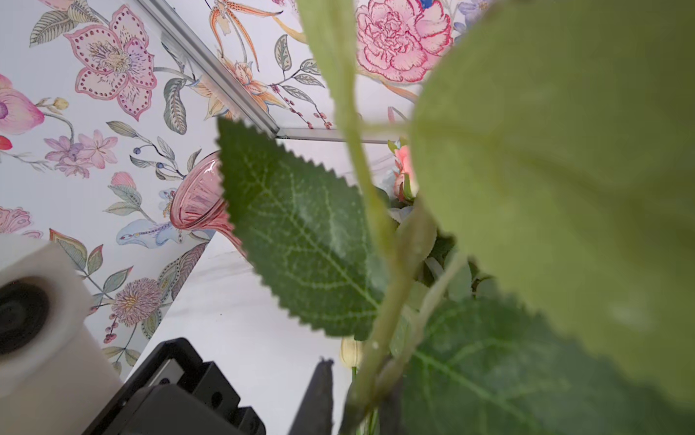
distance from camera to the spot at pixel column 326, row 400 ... 3.1 in
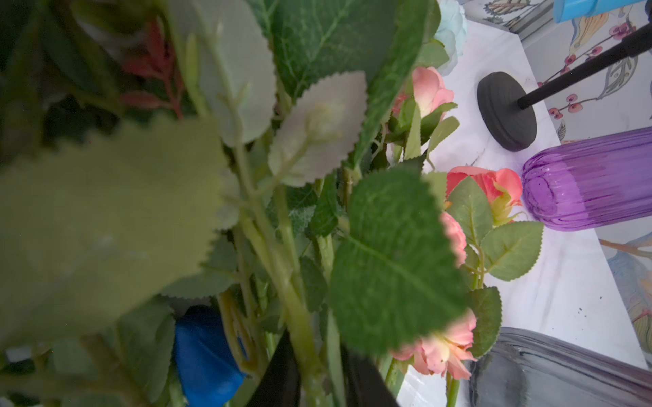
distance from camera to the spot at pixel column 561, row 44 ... 16.9 in
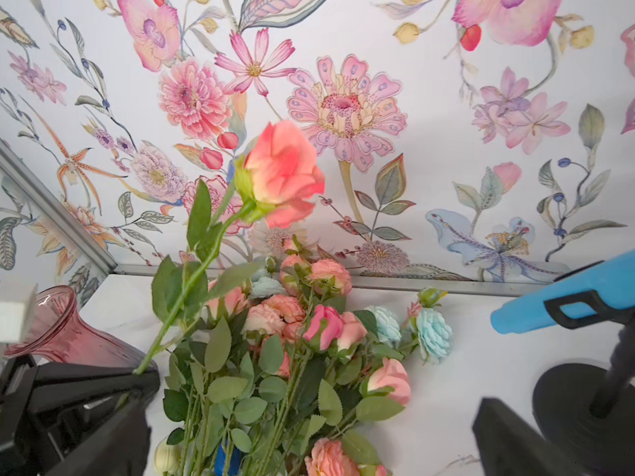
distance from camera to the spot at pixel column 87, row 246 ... 32.1 in
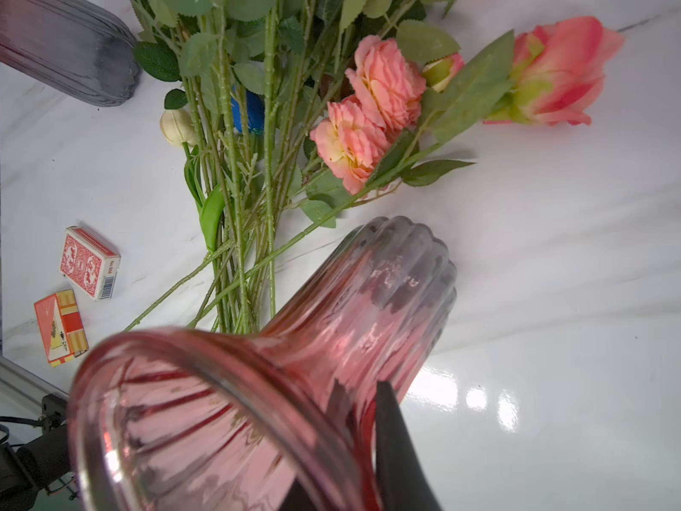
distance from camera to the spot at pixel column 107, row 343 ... 3.0 in
